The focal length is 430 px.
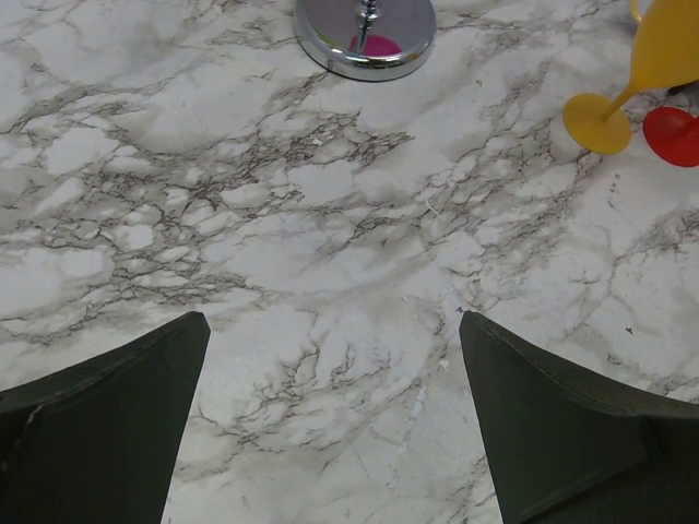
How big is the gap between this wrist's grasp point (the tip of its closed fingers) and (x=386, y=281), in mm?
209

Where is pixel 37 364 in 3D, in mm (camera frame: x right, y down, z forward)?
(-224, 69, 301)

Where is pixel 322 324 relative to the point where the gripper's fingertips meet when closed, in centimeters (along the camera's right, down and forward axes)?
(-1.7, 2.6, 18.7)

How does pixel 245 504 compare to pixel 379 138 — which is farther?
pixel 379 138

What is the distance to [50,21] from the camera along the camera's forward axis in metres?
0.397

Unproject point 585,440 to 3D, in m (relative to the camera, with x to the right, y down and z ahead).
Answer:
(0.039, 0.029, 0.071)

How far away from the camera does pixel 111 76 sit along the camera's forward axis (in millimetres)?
386

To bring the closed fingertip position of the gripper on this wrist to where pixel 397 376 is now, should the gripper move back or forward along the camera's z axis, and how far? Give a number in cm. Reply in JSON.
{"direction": "forward", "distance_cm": 18.1}

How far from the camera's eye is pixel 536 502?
90 millimetres

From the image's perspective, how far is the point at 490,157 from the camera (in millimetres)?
410

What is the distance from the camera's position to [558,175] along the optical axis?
0.413 meters

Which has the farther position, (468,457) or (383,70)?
(383,70)

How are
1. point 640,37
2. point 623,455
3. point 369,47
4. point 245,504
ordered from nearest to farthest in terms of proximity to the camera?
1. point 623,455
2. point 245,504
3. point 640,37
4. point 369,47

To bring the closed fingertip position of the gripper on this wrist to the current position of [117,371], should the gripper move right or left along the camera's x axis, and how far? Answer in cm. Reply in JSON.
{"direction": "left", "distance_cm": 4.5}

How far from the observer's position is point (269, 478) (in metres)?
0.296

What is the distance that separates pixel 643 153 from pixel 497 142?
0.160m

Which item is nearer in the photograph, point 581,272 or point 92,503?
point 92,503

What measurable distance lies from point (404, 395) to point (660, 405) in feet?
0.881

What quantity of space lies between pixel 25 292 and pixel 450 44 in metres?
0.453

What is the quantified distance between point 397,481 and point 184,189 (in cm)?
28.5

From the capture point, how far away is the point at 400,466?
1.015ft

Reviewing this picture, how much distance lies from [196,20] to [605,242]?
0.450 m

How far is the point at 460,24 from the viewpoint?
0.463 m

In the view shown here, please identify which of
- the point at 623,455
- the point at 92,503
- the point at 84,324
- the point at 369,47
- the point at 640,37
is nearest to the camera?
the point at 623,455

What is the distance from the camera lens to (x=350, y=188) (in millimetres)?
379

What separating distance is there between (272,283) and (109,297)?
12.2cm

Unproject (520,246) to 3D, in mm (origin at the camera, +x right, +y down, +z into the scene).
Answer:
(150, -19, 382)
